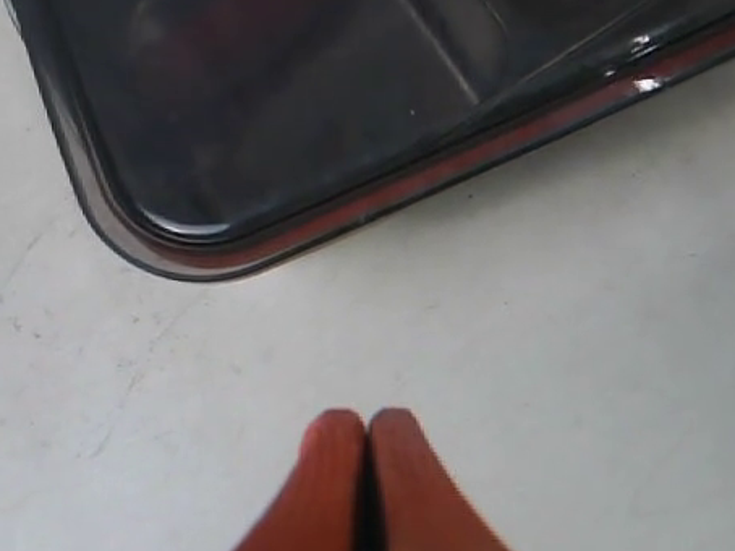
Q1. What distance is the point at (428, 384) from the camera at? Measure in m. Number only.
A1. 0.275

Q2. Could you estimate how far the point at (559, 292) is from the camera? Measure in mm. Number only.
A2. 274

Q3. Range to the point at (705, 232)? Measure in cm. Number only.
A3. 27.0

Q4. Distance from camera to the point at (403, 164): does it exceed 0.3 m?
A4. no

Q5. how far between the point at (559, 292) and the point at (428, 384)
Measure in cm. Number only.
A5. 5.5

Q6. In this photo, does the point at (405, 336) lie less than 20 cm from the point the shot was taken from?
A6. no

